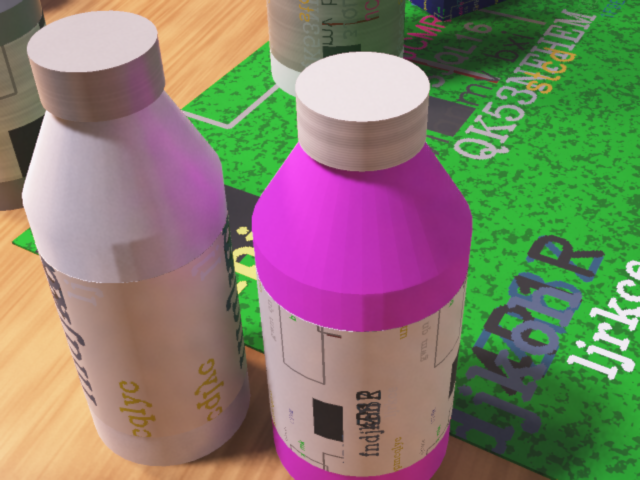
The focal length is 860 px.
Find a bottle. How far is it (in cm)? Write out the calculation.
Position in the image: (135, 242)
Endpoints: (43, 265), (226, 208)
Size in the image = √((226 − 43)² + (265 − 208)²) = 192 px
Actual size ≈ 5.0 cm
Depth = focal length × actual size ÷ size in the image = 860 × 5.0 ÷ 192 = 22.4 cm
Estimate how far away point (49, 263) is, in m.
0.22
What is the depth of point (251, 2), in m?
0.51
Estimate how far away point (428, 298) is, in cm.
20.3
